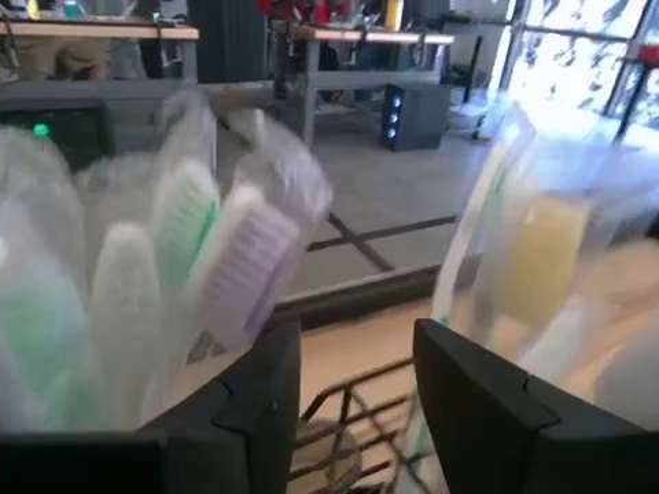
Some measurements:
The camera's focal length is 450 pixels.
Input: Depth to the spot at pixel 190,33, please.
Output: Depth: 2.54 meters.
Input: Length of the straight line joining the spot at pixel 370,294 and the spot at pixel 603,24?
Output: roughly 5.16 meters
Input: Could you check if the spot at pixel 603,24 is closer to the camera than 1.9 meters? Yes or no?
Output: no
Input: What distance separates the spot at pixel 190,33 from the spot at pixel 479,21?
Output: Estimated: 2.75 meters.
